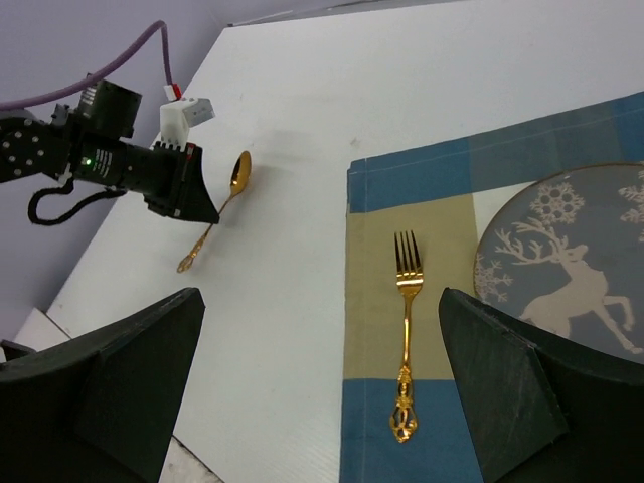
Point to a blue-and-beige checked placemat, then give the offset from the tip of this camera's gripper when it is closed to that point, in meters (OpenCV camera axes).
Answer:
[423, 176], offset (0.123, -0.095, 0.316)

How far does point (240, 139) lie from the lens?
2.186 ft

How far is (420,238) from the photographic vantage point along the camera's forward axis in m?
0.431

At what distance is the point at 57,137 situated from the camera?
39.0cm

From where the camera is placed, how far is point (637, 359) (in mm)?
296

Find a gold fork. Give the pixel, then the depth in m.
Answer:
(406,322), 0.398 m

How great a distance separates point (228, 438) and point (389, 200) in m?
0.327

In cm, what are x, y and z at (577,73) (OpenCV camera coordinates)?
(28.4, -18.2, 43.0)

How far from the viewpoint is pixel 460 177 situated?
1.448ft

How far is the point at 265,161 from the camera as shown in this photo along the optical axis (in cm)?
61.3

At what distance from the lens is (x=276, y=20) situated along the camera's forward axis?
0.807 metres

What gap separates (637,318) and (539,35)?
353mm

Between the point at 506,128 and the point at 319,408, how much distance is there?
0.365m

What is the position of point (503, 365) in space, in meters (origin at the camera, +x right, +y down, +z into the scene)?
(0.045, 0.030, 0.095)

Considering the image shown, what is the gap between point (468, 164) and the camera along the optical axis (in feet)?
1.455

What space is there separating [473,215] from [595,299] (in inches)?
5.26

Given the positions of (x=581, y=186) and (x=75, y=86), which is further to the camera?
(x=75, y=86)

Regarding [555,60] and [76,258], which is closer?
[555,60]

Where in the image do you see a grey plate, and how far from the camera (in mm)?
(564, 282), 343 mm

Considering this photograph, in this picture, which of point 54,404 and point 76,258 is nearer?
point 54,404
